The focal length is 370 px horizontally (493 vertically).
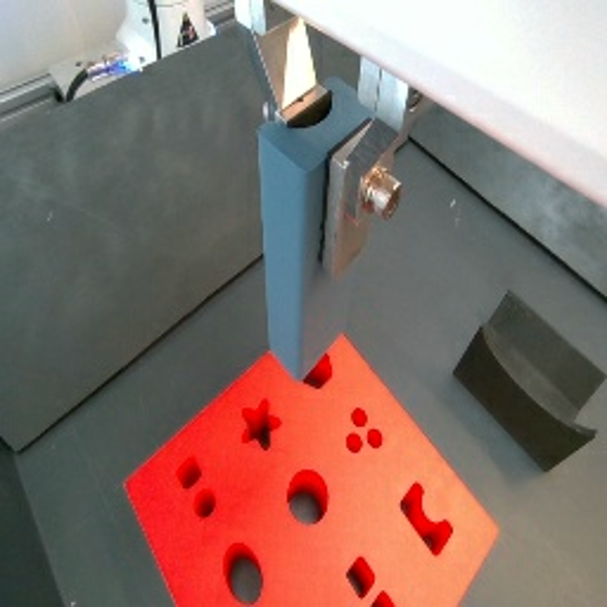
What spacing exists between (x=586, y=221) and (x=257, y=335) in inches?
18.07

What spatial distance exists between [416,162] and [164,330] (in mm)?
444

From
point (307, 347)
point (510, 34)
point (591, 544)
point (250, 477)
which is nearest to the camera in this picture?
point (510, 34)

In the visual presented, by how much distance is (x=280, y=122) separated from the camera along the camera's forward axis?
0.427ft

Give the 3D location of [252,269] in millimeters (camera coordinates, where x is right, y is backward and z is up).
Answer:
(-58, -494, 37)

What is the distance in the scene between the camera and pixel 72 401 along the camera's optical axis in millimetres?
387

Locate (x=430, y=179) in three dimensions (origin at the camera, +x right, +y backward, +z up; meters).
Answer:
(0.216, -0.597, 0.154)

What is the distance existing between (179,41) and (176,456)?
0.58 metres

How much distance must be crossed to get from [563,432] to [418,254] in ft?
0.78

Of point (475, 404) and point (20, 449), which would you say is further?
point (475, 404)

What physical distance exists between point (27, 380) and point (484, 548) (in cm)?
43.9

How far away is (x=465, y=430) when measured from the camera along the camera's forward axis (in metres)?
0.41

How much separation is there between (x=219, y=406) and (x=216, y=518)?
7.6cm

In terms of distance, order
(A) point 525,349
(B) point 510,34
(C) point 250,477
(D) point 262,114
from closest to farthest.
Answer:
(B) point 510,34
(C) point 250,477
(A) point 525,349
(D) point 262,114

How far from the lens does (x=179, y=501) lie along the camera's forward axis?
0.31 metres

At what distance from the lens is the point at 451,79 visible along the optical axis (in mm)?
69

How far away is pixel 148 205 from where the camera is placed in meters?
0.42

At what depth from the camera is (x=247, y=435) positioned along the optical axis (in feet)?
1.15

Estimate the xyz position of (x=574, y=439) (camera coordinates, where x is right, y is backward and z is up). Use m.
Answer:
(0.261, -0.344, -0.094)

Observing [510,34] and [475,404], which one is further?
[475,404]

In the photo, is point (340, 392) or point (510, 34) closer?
point (510, 34)

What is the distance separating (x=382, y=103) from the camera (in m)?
0.11

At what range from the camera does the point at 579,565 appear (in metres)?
0.35
